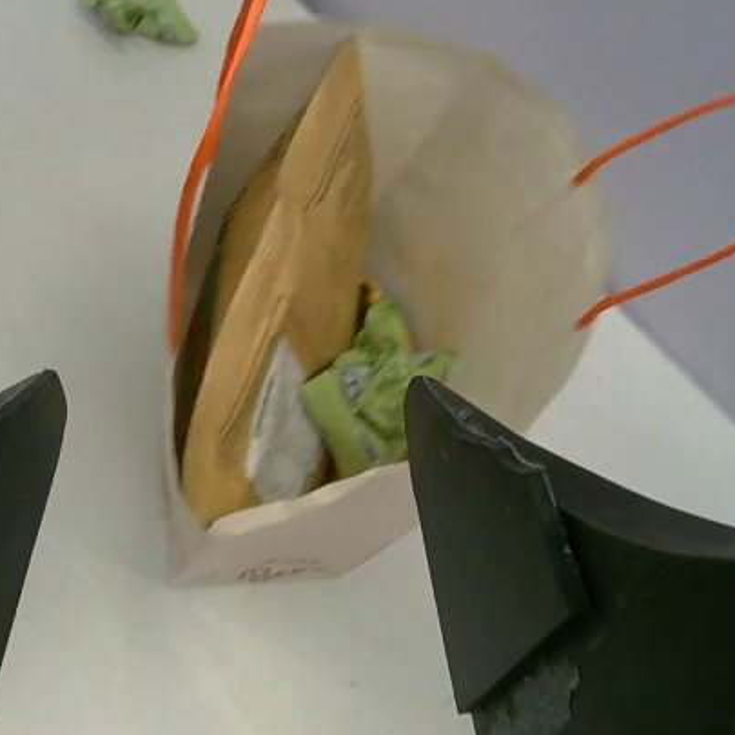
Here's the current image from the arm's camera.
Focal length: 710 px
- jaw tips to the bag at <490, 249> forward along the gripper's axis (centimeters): 17
